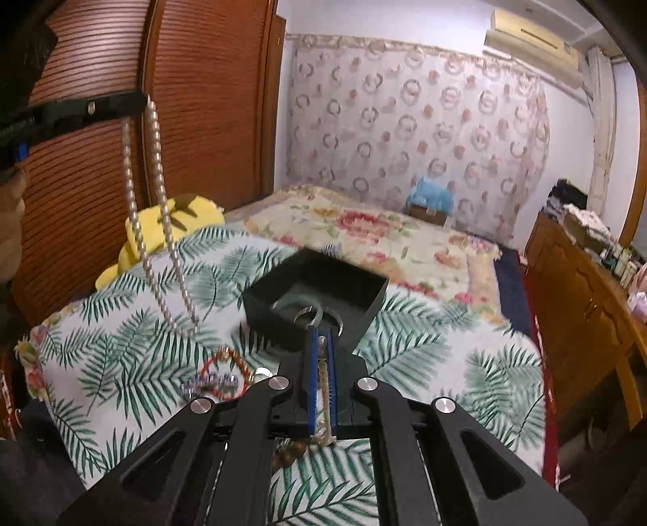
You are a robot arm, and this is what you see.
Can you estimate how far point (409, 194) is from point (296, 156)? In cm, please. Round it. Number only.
112
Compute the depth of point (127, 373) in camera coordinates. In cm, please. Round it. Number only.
21
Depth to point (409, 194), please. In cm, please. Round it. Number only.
196
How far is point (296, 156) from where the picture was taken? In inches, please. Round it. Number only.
86
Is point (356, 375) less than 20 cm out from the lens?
yes
